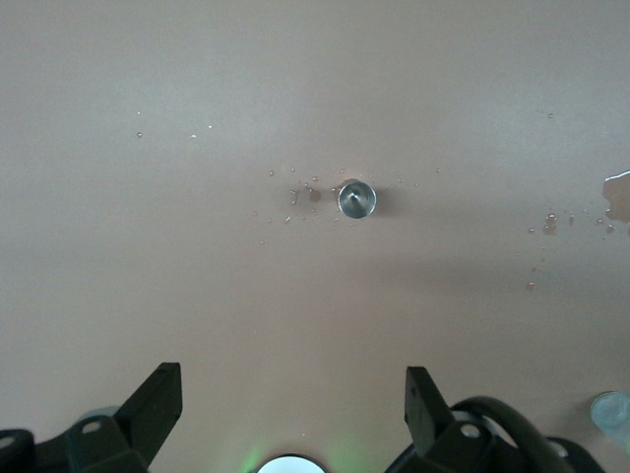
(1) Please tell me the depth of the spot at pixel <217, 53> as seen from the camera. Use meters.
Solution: 0.564
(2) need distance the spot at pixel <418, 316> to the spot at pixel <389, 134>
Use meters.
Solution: 0.303
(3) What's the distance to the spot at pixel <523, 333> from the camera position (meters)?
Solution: 0.642
